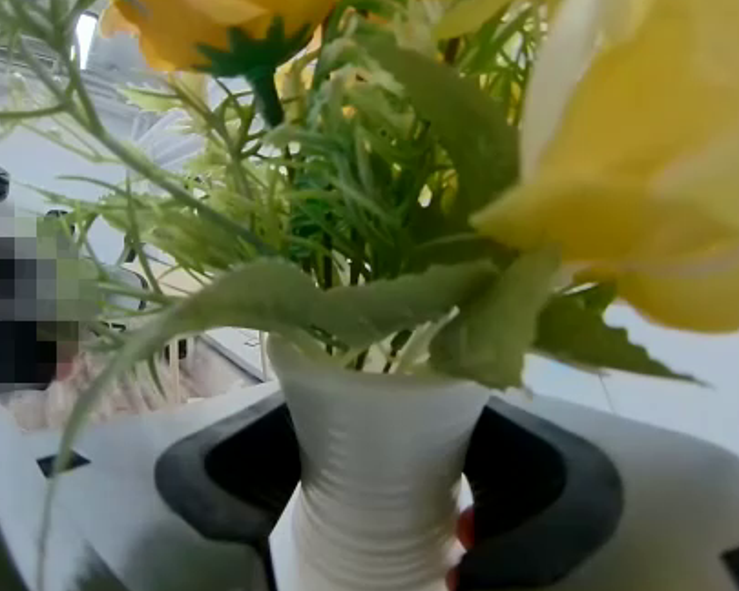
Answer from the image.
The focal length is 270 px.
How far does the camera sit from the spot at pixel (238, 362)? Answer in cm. Looks like 204.4 centimetres.
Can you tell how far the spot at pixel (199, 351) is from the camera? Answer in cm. I'd estimate 216.6 centimetres.
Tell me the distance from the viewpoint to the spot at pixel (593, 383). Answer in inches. About 24.5 inches.
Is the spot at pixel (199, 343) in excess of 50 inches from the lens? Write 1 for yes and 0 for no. 1
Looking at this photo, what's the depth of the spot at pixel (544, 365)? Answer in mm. It's 757 millimetres away.
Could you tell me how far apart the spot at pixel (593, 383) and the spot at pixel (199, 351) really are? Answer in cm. Best guess: 256.5 centimetres.
